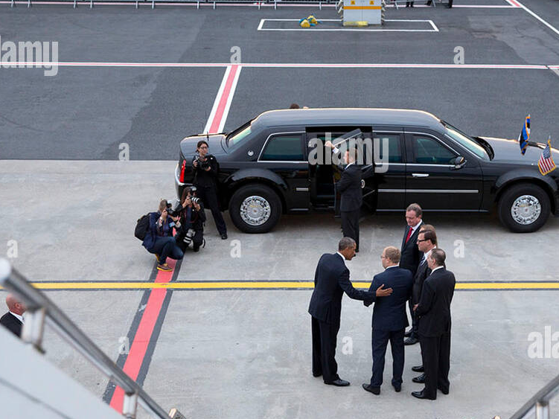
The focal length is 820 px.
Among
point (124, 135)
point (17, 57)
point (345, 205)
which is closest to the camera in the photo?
point (345, 205)

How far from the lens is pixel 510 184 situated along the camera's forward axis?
38.0 feet

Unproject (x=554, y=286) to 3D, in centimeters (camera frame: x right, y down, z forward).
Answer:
(343, 97, 996)

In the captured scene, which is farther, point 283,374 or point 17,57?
point 17,57

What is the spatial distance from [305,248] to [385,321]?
3.64 m

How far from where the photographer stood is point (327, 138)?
11.7 metres

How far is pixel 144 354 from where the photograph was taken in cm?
869

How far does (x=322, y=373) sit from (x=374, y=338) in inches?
27.4

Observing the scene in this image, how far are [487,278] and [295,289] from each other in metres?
2.45

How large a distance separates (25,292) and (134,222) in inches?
385

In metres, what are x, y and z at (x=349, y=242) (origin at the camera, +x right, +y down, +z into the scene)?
(0.67, 0.32, 7.76)

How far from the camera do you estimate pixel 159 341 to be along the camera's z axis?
8955 mm

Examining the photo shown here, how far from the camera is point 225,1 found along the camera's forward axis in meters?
29.6

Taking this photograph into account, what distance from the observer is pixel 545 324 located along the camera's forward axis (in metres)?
9.06

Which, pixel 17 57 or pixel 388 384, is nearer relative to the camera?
pixel 388 384

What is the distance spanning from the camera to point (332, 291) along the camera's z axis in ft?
25.6

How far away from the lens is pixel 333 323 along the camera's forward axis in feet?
26.0

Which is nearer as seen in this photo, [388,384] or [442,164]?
[388,384]

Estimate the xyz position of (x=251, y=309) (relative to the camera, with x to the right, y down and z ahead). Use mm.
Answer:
(-322, 1170, 9612)

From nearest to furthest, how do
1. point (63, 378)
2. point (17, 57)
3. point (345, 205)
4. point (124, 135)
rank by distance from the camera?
point (63, 378) → point (345, 205) → point (124, 135) → point (17, 57)

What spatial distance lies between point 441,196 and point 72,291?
16.9 feet

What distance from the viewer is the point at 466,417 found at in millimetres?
7548

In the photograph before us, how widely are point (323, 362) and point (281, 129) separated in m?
4.64
